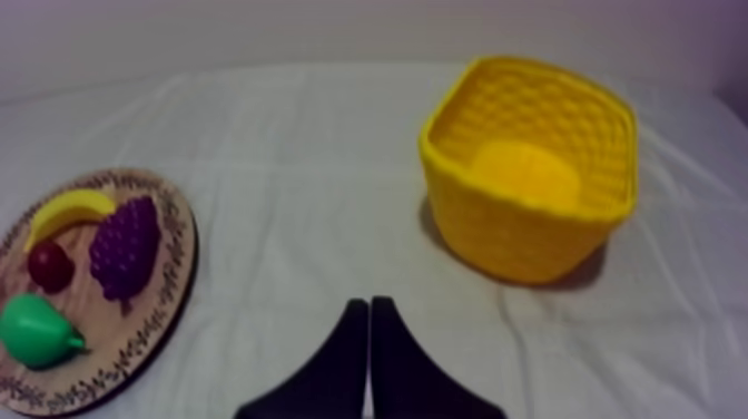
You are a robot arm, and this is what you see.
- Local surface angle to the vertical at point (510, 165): 87 deg
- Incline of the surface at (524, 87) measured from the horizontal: 82 deg
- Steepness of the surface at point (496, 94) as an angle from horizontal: 79 deg
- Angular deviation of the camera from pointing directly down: 42 deg
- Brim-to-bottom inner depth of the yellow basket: 0.10 metres
